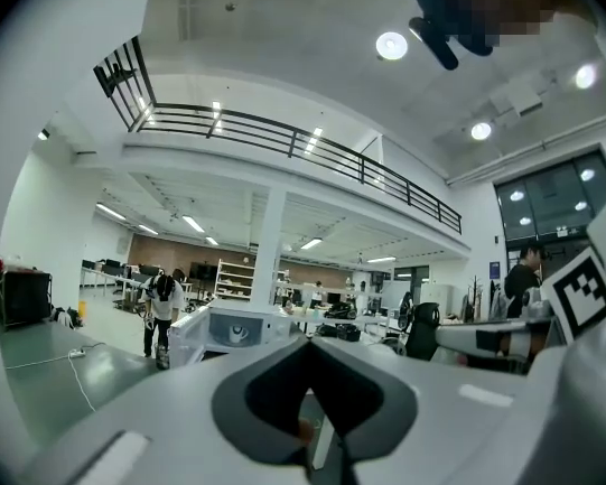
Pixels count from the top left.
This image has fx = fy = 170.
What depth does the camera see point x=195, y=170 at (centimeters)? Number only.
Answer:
181.1
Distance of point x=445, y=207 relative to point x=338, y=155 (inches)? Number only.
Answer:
135.2
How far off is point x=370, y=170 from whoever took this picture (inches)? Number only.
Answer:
116.9
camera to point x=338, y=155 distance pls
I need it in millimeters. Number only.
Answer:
2708
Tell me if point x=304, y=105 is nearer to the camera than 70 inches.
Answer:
No.
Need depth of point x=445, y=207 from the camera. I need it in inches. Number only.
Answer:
147.9
